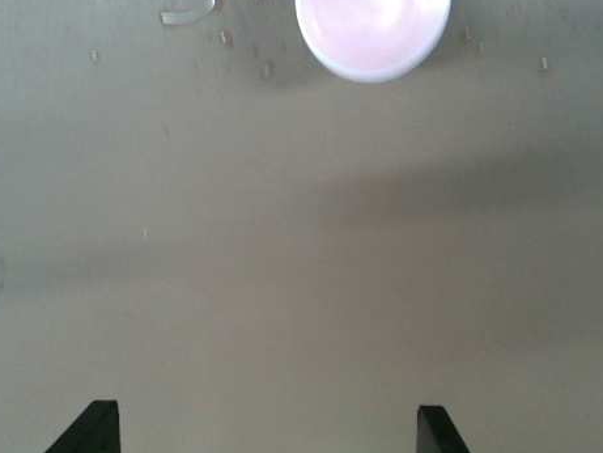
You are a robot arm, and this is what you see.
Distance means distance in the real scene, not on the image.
The distance separating pixel (461,223) and pixel (572,8) is roughly 6 inches.
The distance separating pixel (37,83) and pixel (578,96) is roughly 15 inches.
The distance separating pixel (100,435) and pixel (35,376) is roughly 15 inches.
The camera sees pixel (461,223) at a depth of 15 inches.
